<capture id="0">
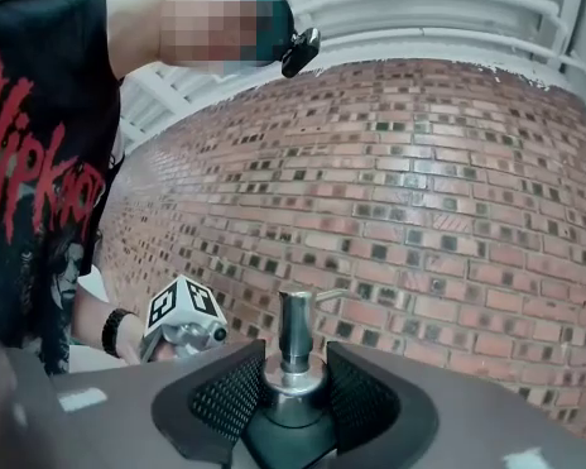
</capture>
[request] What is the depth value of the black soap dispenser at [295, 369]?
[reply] 3.5 in
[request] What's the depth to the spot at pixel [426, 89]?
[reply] 24.3 in
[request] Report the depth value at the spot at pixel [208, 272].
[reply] 31.2 in
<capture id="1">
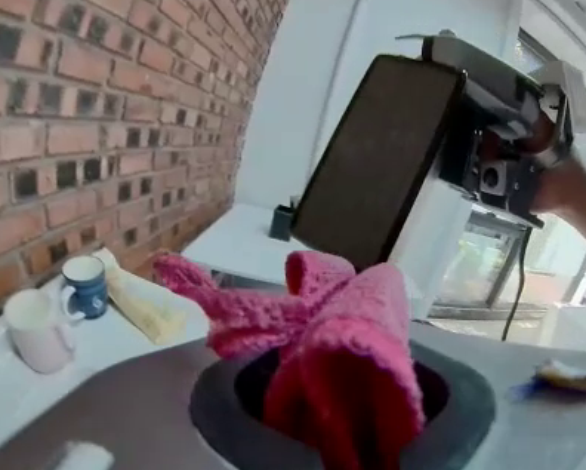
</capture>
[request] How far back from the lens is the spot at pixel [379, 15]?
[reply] 30.4 in
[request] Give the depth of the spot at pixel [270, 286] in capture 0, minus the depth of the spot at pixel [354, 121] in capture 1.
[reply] 20.6 in
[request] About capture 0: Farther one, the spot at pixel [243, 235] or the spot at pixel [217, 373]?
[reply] the spot at pixel [243, 235]
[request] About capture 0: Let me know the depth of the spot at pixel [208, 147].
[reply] 46.7 in
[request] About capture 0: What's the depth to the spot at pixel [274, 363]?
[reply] 3.8 in
